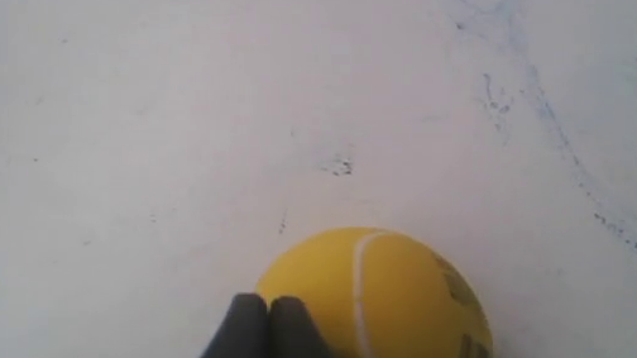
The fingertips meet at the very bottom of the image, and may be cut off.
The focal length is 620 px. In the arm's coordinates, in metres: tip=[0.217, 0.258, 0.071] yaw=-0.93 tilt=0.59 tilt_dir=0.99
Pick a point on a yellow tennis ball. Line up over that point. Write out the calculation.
Yellow tennis ball: at (394, 313)
Where the gripper would land: (311, 331)
Error right in the image ~ 0.025 m
Error up in the image ~ 0.006 m
Image right, in the arm's axes = (cos(yaw), sin(yaw)) = (cos(-0.93), sin(-0.93)) = (0.598, -0.802)
Image up, in the arm's axes = (-sin(yaw), cos(yaw)) = (0.802, 0.598)
Move = error right * image right + error up * image up = 0.025 * (0.598, -0.802) + 0.006 * (0.802, 0.598) = (0.020, -0.016) m
Goal = tip + move = (0.217, 0.258) + (0.020, -0.016) = (0.237, 0.242) m
Distance to move = sqrt(0.020**2 + (-0.016)**2) = 0.026 m
Already lined up (within 0.02 m)? 0.026 >= 0.02, so no
